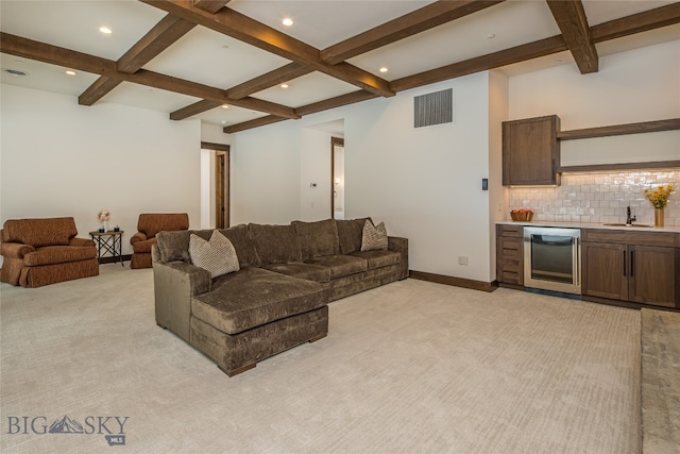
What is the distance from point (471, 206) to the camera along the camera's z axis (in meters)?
4.79

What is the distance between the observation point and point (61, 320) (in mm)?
3533

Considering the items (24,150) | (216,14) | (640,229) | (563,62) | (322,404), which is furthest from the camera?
(24,150)

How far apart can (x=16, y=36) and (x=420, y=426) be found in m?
5.57

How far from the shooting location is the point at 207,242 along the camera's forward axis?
3.34 meters

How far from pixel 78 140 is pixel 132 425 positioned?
6298 millimetres

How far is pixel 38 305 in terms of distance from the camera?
4.03m

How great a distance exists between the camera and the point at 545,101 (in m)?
4.84

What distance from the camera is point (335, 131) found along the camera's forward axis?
7789mm

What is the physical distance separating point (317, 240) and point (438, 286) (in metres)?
1.82

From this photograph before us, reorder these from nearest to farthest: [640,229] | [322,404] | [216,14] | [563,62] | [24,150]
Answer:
[322,404] → [216,14] → [640,229] → [563,62] → [24,150]

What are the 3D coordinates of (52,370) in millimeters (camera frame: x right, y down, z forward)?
(-2028, 1012, 2504)

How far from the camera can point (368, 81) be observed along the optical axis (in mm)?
4926

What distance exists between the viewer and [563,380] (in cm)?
238

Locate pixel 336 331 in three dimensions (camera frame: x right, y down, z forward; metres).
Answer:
(-0.03, 0.96, 3.26)

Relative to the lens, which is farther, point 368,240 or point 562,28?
point 368,240

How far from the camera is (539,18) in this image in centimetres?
344

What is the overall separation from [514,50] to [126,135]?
6.82 meters

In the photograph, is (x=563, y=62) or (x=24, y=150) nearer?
(x=563, y=62)

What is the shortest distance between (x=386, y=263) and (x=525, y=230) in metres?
1.85

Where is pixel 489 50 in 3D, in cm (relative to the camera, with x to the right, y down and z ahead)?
(177, -209, 421)

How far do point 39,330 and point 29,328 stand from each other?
15cm

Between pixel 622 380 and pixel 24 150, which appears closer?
pixel 622 380
